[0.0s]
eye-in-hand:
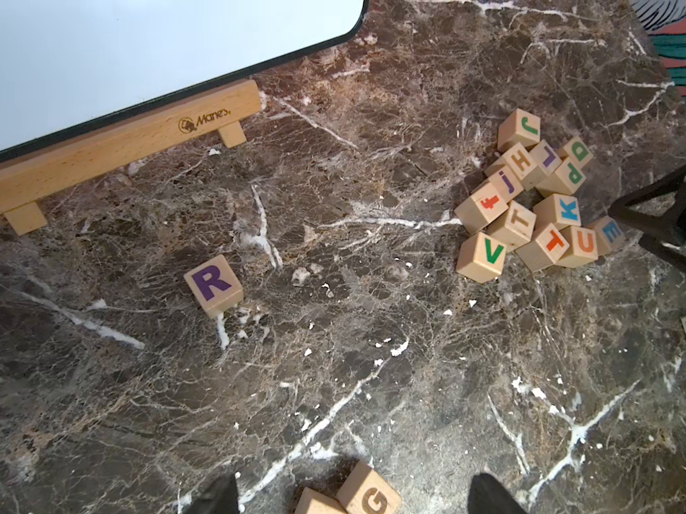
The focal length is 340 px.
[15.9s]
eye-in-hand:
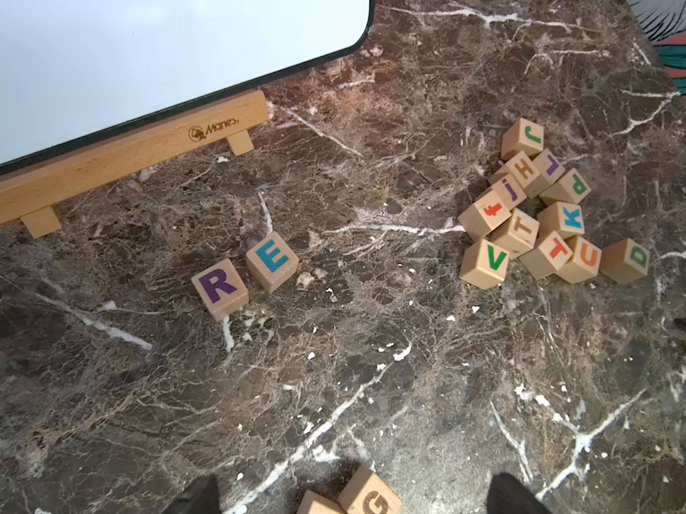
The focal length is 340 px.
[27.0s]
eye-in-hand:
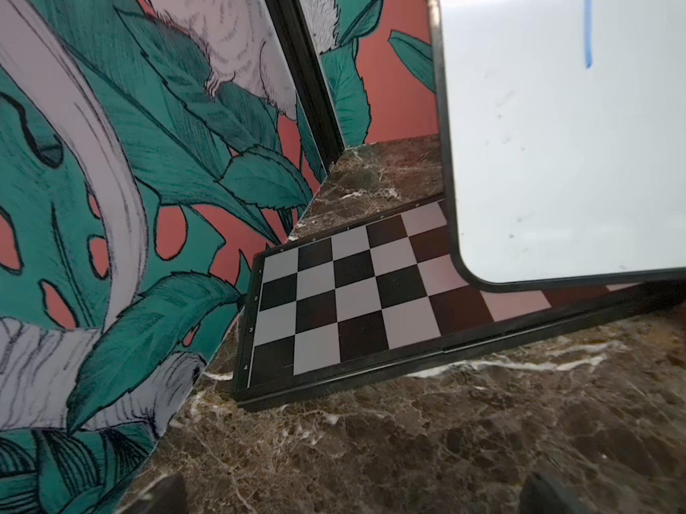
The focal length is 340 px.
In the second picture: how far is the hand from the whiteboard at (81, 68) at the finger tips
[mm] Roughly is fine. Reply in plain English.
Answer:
I'd put it at 256 millimetres.
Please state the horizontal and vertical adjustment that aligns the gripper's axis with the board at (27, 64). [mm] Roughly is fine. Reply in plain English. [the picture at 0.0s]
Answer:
Move 172 millimetres left and 109 millimetres up.
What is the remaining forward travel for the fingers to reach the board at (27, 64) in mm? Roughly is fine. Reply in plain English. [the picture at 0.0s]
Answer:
The board at (27, 64) is 153 millimetres ahead.
